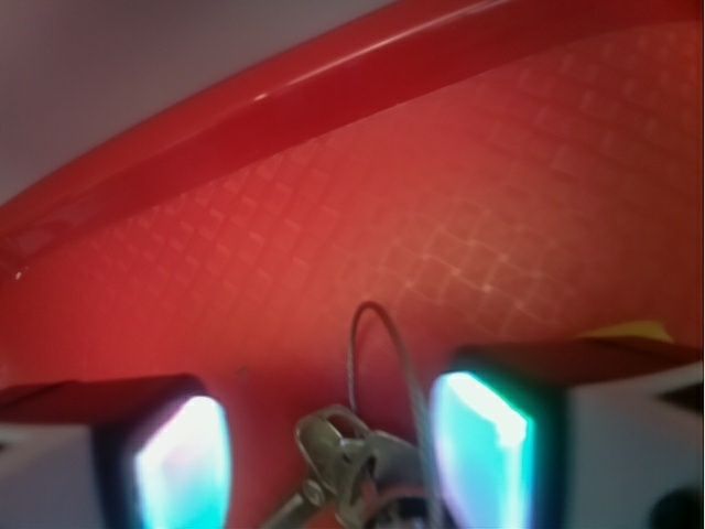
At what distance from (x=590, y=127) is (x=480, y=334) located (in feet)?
0.195

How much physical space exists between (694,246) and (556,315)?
37 mm

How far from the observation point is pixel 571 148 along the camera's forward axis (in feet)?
0.289

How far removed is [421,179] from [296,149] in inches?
1.50

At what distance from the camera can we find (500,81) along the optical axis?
9.4 cm

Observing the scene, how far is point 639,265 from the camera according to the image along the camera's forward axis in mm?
82

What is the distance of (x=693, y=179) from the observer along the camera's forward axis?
0.260 ft

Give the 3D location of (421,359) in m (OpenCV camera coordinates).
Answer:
(0.022, 0.023, 0.093)

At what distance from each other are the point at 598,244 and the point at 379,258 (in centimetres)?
5.4

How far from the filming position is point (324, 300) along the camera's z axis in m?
0.102

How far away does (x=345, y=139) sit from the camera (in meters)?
0.104

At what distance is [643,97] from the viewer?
0.275 ft

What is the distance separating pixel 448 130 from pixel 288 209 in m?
0.050

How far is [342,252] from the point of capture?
0.333 ft

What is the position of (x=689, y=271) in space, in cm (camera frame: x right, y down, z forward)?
(8.4, 0.0, 7.8)

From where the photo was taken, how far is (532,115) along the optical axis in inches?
3.58

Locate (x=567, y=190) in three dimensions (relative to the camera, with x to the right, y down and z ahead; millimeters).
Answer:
(58, -20, 87)
